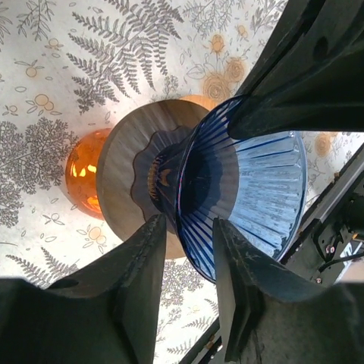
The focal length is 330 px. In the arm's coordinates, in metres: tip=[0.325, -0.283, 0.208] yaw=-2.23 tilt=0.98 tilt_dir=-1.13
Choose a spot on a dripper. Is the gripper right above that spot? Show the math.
Dripper: pixel (251, 183)
Spot straight below the gripper: (79, 199)
Error right in the image ≈ 0.067 m
Error up in the image ≈ 0.019 m
Image right, in the arm's axes = (cos(yaw), sin(yaw)) = (cos(-2.23), sin(-2.23)) = (-0.612, -0.790)
Image up, in the arm's axes = (-sin(yaw), cos(yaw)) = (0.790, -0.612)
Move = error right × image right + error up × image up = 0.067 × (-0.612, -0.790) + 0.019 × (0.790, -0.612) = (-0.026, -0.065) m
Target = tip + move = (0.325, -0.283) + (-0.026, -0.065) = (0.299, -0.348) m
Length of the move = √((-0.026)² + (-0.065)²) = 0.070 m
Lined up (within 0.02 m)? 0.070 ≥ 0.02, so no
